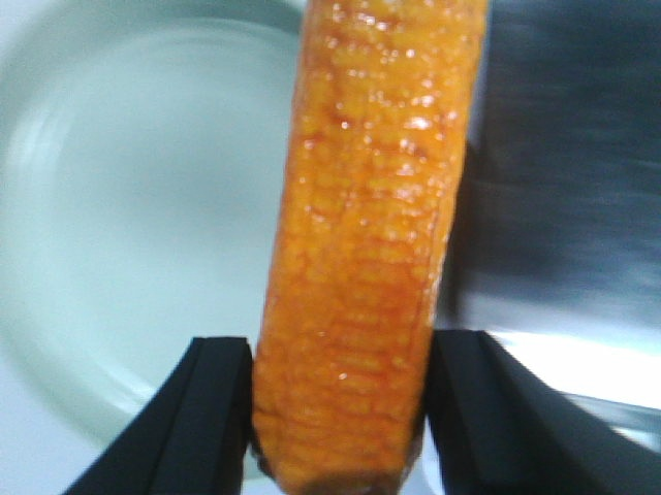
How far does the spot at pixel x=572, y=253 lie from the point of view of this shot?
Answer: Around 0.158 metres
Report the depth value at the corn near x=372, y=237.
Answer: Around 0.095 metres
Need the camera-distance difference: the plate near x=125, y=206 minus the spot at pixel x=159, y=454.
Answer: Around 0.142 metres
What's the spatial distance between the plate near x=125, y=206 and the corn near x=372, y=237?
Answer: Around 0.157 metres
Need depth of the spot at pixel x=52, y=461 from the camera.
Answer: Around 0.244 metres
